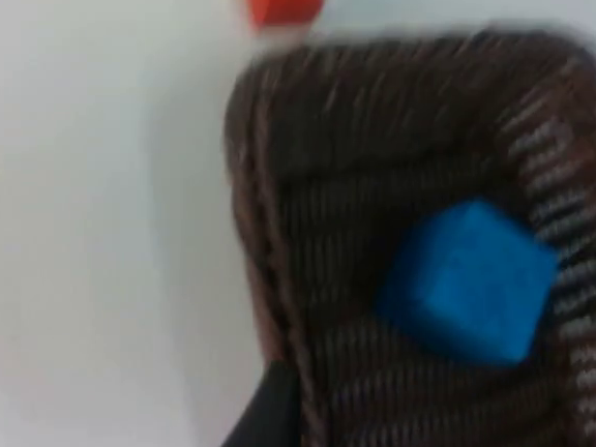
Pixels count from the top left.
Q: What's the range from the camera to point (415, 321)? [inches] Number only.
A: 11.0
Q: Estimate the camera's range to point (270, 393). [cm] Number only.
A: 12.8
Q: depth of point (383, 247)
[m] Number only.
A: 0.319
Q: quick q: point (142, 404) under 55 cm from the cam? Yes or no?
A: Yes.
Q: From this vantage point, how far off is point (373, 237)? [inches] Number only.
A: 12.5
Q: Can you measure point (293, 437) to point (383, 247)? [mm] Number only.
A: 198
